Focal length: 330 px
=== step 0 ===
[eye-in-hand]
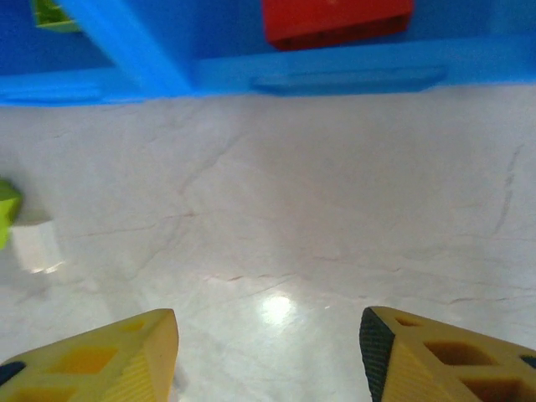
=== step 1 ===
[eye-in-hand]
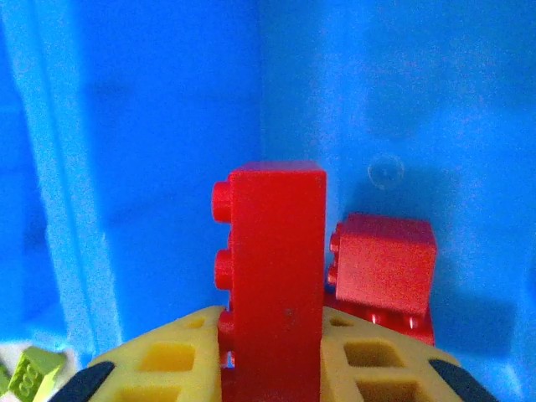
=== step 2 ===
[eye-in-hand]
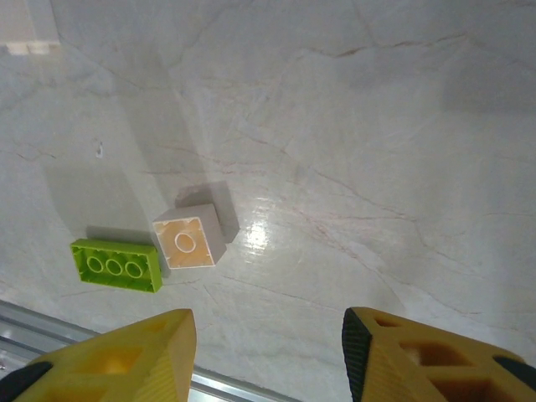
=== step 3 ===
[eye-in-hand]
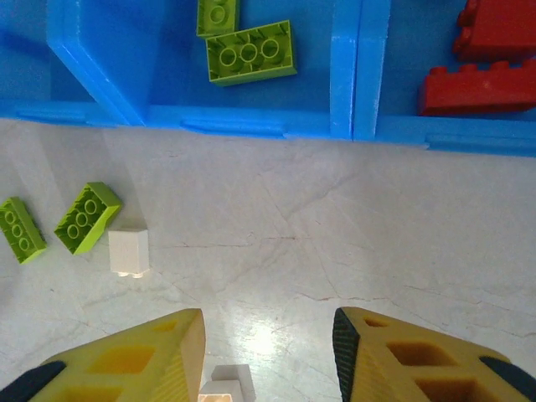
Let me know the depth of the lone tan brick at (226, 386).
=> 28.0 cm
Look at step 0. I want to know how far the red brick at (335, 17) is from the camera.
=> 14.1 cm
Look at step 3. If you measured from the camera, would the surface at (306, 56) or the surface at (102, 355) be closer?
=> the surface at (102, 355)
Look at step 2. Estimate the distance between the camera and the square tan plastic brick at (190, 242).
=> 18.7 cm
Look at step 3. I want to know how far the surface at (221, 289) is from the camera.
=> 28.5 cm
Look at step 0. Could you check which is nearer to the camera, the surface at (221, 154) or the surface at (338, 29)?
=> the surface at (338, 29)
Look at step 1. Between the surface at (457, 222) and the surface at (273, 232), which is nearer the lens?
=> the surface at (273, 232)
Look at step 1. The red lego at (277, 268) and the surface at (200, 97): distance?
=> 7.8 cm
